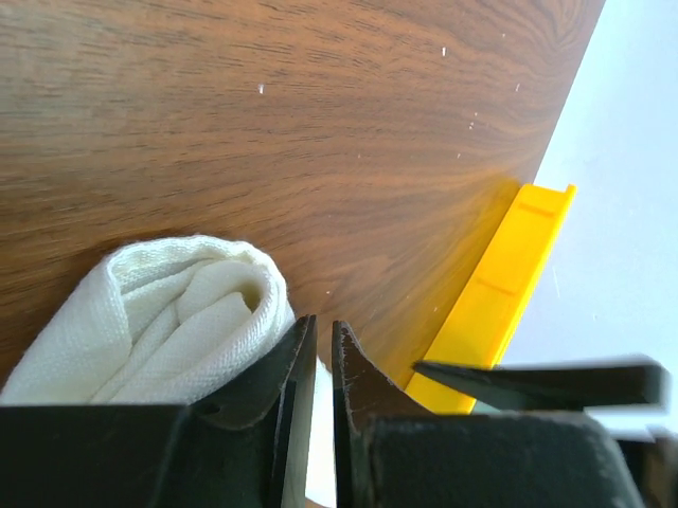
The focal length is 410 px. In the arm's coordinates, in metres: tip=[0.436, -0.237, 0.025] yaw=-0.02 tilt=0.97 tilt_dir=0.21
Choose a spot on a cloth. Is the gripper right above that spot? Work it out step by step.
Cloth: pixel (171, 316)
Where the gripper would land: (291, 308)
Gap right in the picture: about -0.048 m
Gap up in the picture: about 0.038 m
Picture right, in the arm's axes = (cos(yaw), sin(yaw)) = (cos(-0.02), sin(-0.02)) = (1.000, -0.020)
Picture up, in the arm's axes = (-sin(yaw), cos(yaw)) = (0.020, 1.000)
Move = gap right * picture right + gap up * picture up = -0.048 * (1.000, -0.020) + 0.038 * (0.020, 1.000) = (-0.047, 0.039) m
New position = tip + move = (0.436, -0.237) + (-0.047, 0.039) = (0.389, -0.198) m
Distance to move = sqrt((-0.047)^2 + 0.039^2) = 0.061 m
Lined up (within 0.02 m)? 0.061 >= 0.02, so no
